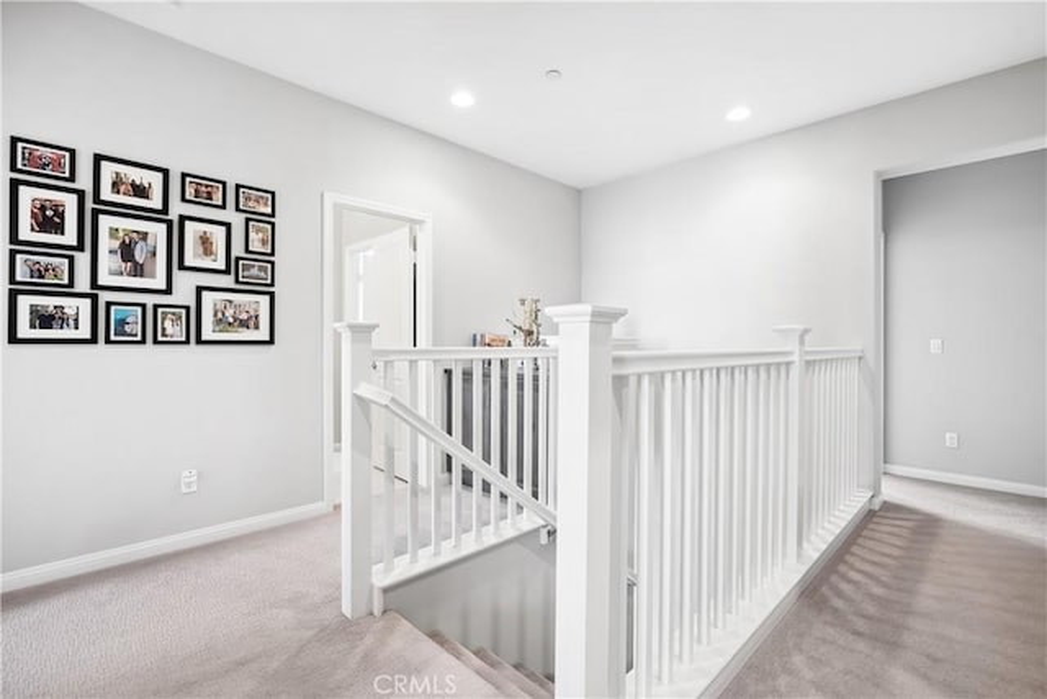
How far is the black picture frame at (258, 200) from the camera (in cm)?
281.4
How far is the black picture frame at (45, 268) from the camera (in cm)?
218.2
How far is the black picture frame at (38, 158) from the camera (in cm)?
218.6
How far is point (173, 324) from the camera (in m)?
2.529
